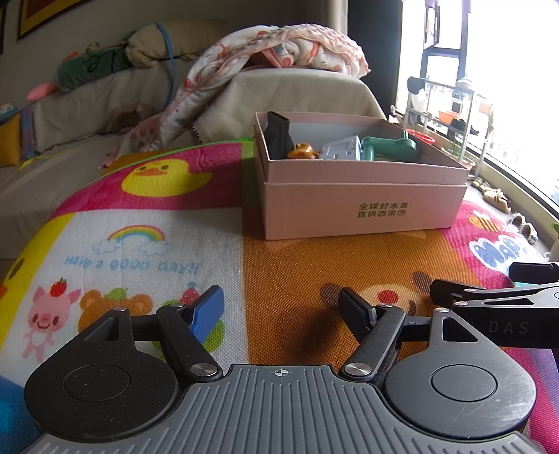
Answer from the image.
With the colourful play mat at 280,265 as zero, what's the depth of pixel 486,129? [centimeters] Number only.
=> 132
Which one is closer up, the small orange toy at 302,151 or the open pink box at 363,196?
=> open pink box
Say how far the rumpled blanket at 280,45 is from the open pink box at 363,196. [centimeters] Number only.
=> 38
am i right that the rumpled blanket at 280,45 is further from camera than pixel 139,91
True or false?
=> False
